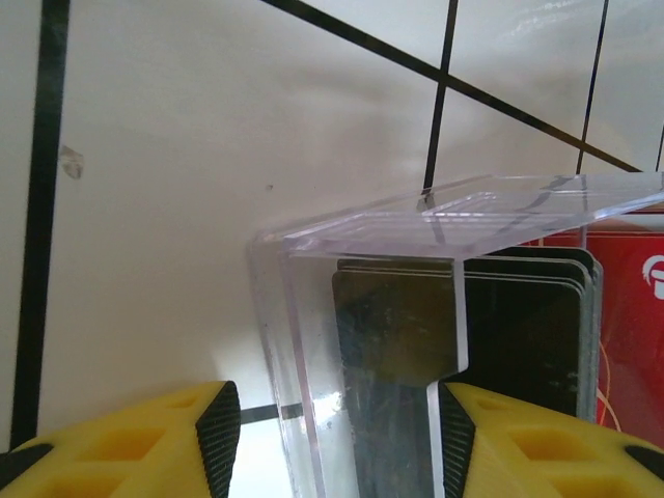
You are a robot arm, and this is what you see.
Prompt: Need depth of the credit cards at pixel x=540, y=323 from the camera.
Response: 3.1 inches.

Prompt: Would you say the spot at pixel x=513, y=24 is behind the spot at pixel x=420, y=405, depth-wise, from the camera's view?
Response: Yes.

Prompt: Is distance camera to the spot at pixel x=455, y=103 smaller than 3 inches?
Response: No.

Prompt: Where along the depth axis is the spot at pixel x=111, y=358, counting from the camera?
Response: 3.3 inches.

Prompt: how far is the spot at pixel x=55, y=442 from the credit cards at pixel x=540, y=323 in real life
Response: 3.4 inches.

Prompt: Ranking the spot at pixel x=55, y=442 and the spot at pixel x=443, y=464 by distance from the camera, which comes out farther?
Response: The spot at pixel x=443, y=464.

